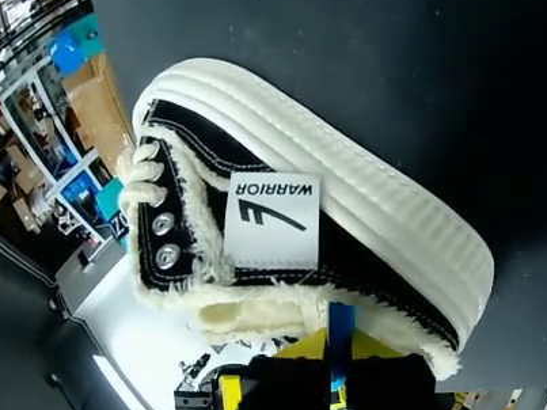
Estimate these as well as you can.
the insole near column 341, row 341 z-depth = 9.0 centimeters.
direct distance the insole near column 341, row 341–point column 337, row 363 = 0.8 centimeters.
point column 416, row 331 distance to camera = 8.4 centimeters.
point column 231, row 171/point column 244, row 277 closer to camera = Point column 244, row 277.
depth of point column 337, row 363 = 8.8 centimeters.
